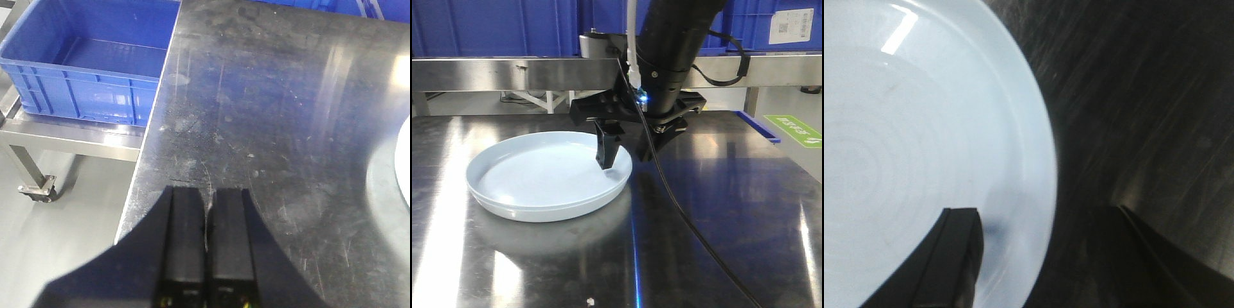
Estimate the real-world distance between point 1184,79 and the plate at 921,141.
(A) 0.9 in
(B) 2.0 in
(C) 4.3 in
C
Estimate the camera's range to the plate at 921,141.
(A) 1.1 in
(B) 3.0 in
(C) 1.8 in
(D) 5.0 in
D
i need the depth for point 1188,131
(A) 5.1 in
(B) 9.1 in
A
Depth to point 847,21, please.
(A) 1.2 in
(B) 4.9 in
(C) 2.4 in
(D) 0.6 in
B
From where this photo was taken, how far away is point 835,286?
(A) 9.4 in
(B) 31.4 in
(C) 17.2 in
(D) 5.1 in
D
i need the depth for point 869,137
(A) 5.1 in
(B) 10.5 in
A
